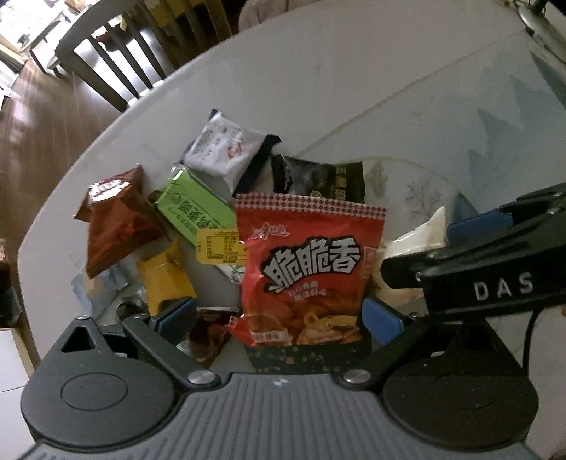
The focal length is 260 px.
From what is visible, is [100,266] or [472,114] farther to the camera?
[472,114]

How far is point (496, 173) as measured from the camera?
7.79 inches

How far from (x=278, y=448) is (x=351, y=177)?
186mm

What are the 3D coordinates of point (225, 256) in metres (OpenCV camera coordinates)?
(-0.039, 0.014, 0.187)

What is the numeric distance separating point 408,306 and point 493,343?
0.436 ft

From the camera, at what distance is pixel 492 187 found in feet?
0.646

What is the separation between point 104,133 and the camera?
0.847ft

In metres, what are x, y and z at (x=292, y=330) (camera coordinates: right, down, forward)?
(0.008, 0.061, 0.165)

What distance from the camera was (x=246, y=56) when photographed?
24.8cm

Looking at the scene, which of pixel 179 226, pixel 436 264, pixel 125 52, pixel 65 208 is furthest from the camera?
pixel 125 52

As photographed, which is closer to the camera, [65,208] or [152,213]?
[152,213]

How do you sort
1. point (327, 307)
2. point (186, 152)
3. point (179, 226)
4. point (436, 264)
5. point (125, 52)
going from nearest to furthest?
point (436, 264) → point (327, 307) → point (179, 226) → point (186, 152) → point (125, 52)

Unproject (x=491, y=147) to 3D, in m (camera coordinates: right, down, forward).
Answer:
(0.222, -0.094, 0.202)

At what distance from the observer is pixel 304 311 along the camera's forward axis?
0.164 meters

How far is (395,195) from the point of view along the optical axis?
208 millimetres

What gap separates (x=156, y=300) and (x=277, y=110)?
200 mm

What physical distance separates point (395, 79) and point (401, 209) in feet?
0.474

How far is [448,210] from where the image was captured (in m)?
0.200

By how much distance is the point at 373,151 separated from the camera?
0.215 metres

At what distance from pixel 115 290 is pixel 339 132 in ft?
0.845

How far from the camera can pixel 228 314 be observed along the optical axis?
19.8 cm

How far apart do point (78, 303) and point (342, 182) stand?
30.2 centimetres

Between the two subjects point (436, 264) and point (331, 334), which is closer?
point (436, 264)
